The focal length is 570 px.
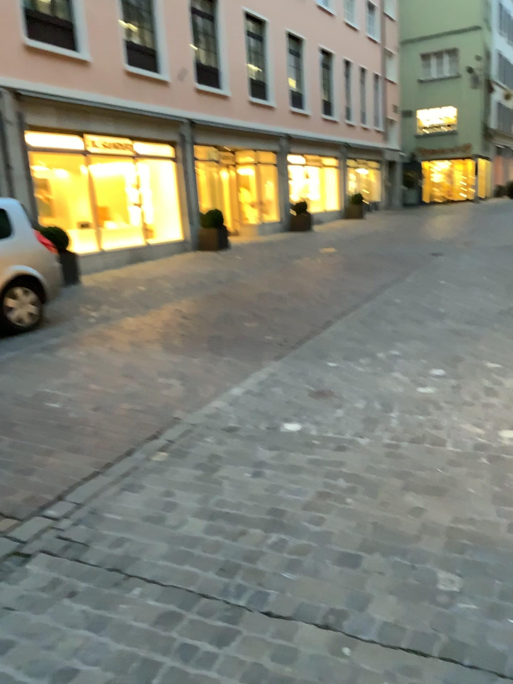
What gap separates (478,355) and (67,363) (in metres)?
3.24

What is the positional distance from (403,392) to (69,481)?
2051mm

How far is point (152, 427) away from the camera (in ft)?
11.4

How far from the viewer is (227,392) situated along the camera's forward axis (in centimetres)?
397

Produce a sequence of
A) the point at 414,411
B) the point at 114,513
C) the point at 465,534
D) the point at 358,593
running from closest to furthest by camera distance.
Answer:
the point at 358,593 → the point at 465,534 → the point at 114,513 → the point at 414,411

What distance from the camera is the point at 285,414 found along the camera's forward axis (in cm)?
350

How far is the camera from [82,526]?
2459mm

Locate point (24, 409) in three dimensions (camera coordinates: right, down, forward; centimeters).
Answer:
(-155, 50, 383)

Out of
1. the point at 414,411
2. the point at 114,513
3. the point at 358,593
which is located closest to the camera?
the point at 358,593

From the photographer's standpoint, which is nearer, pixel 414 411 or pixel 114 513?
pixel 114 513

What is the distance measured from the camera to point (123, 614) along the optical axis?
190 cm

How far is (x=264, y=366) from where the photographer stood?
448 centimetres

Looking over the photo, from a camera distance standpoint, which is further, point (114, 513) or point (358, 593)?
point (114, 513)

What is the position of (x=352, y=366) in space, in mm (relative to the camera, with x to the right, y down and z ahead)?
(728, 236, 4273)

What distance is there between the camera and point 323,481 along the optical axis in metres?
2.65

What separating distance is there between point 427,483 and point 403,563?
592mm

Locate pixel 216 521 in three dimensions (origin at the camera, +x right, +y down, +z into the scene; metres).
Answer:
(-0.16, 0.78, 2.40)

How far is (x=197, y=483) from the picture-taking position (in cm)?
274

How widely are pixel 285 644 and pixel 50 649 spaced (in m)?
0.73

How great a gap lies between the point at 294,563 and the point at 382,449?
3.29 ft

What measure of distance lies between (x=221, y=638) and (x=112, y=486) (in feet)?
3.98

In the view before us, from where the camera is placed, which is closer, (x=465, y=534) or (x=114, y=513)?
(x=465, y=534)

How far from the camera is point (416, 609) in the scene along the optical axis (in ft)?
5.88
